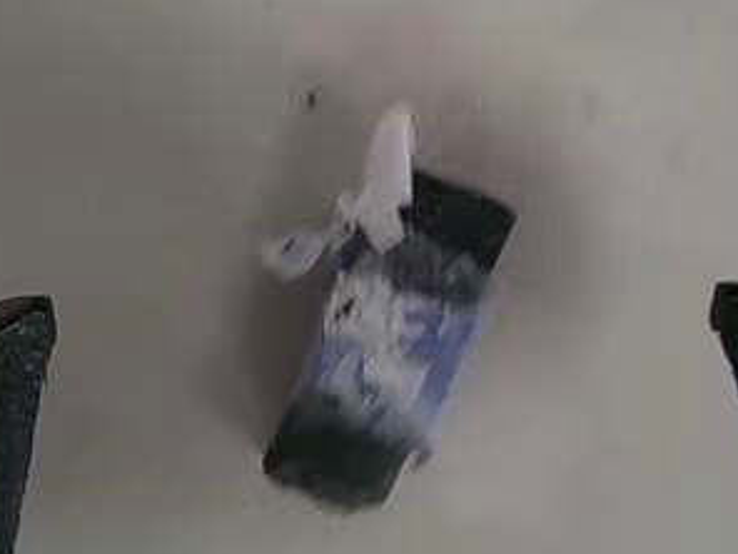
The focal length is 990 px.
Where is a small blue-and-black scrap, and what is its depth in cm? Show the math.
Pixel: (382, 310)
Edges: (295, 487), (417, 170)
Size in pixels = sqrt((417 - 295)^2 + (487 - 170)^2) = 340 px
Actual size ≈ 3.9 cm
Depth = focal length * actual size / size in pixels = 990 * 3.9 / 340 = 11.4 cm
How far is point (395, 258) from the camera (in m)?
0.11
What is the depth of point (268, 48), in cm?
13.2
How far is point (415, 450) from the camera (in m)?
0.11
